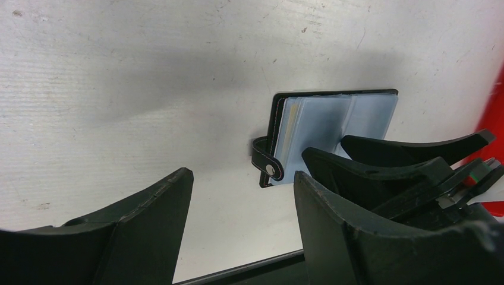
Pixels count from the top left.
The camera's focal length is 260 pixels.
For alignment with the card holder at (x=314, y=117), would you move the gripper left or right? Going by the photo, right.
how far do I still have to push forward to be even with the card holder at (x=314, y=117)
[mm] Approximately 94 millimetres.
